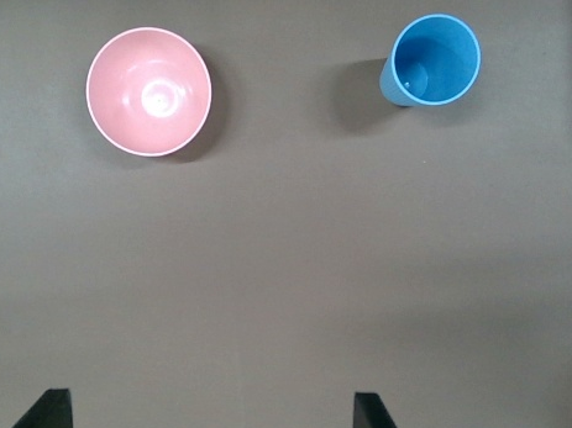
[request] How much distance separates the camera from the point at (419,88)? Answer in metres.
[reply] roughly 0.565 m
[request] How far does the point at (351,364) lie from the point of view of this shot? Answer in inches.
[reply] roughly 23.3 in
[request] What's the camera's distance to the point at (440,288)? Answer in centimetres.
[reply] roughly 58.7 cm
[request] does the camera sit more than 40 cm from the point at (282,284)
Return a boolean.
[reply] true
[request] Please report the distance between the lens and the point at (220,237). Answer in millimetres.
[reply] roughly 571 mm
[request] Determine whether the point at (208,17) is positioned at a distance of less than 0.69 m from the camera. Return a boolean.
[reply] true
